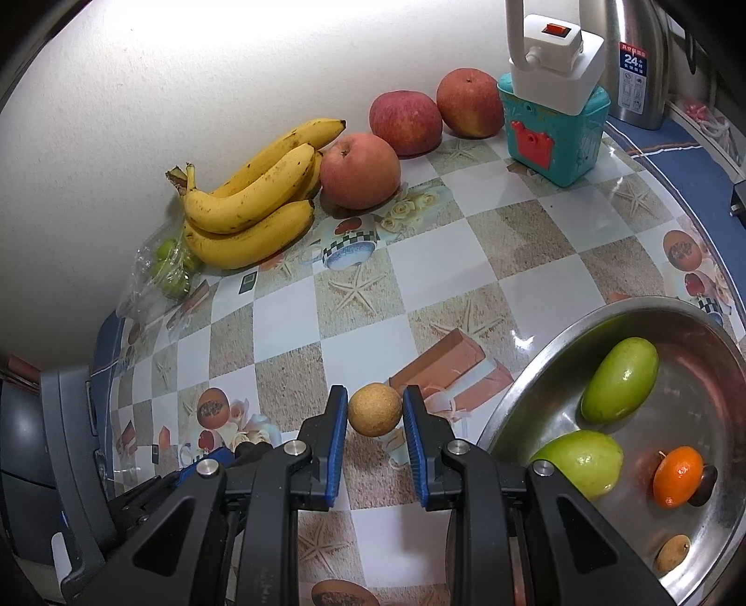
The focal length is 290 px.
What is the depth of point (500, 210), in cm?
19.9
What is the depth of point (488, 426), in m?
0.122
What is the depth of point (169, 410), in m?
0.259
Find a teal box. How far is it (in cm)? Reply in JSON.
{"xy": [555, 144], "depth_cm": 15.3}
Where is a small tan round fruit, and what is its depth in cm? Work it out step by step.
Position in the image: (374, 413)
Edge pixels: (375, 382), (375, 437)
Size in pixels = 437 − 382 = 55 px
Actual size ≈ 2.5 cm
Distance from the camera = focal length × actual size / size in pixels = 290 × 2.5 / 55 = 13.2 cm
